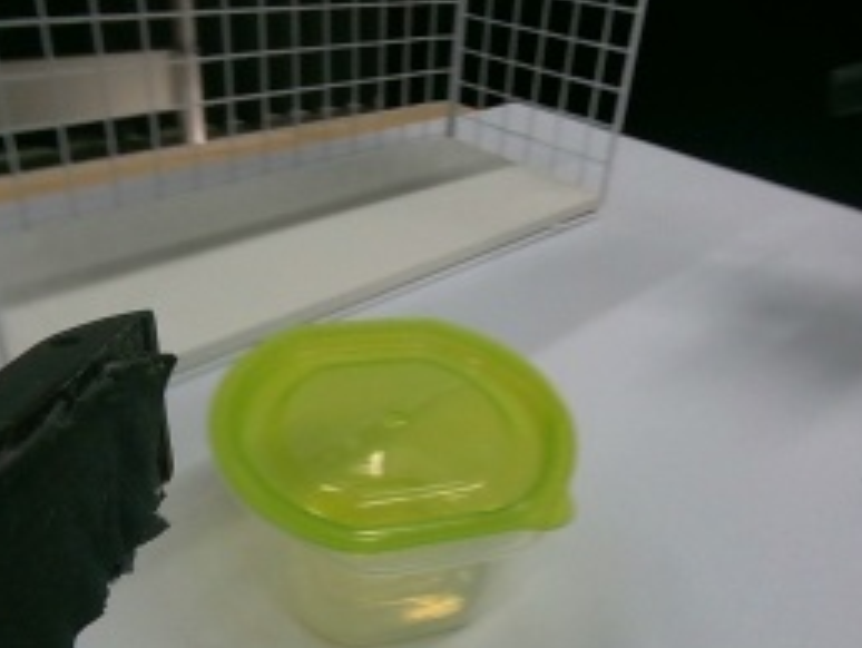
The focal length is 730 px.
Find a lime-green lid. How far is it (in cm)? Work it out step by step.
Position in the image: (395, 429)
Edge pixels: (212, 435), (572, 435)
Apparent span = 572 - 212 = 360 px
Actual span: about 10.0 cm
Depth = focal length * actual span / apparent span = 730 * 10.0 / 360 = 20.3 cm
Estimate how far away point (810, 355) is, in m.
0.391
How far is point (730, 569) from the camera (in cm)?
25.5
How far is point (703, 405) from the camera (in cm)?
34.0
